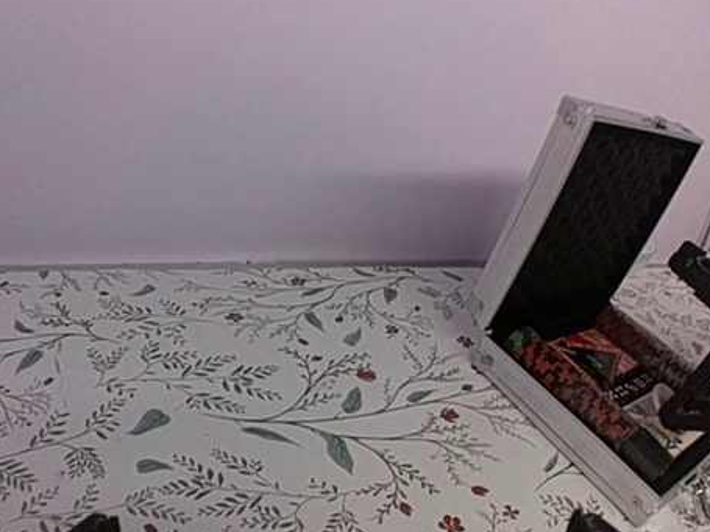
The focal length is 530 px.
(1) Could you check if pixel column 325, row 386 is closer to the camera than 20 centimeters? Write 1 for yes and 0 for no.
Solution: 0
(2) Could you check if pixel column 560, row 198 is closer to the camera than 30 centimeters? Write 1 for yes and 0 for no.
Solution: 0
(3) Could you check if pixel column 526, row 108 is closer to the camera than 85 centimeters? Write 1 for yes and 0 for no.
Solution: 1
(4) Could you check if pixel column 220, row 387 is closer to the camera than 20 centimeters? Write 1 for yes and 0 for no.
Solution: 0
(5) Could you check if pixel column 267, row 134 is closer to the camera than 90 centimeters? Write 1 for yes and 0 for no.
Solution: 1
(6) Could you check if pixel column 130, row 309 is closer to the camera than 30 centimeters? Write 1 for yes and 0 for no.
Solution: 0
